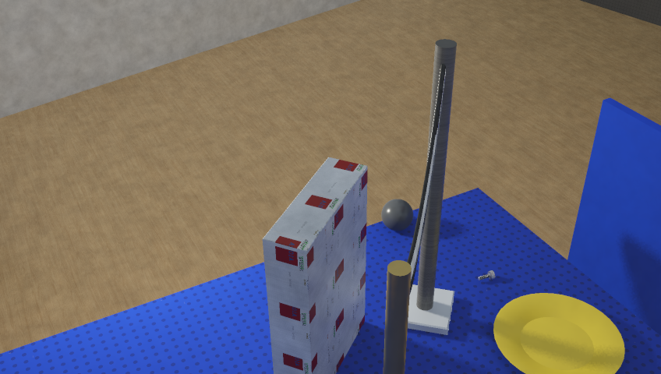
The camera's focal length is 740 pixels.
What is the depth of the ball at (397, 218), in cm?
128.9
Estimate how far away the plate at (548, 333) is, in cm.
107.5
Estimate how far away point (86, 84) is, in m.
3.755
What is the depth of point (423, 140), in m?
3.325
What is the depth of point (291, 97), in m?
3.673
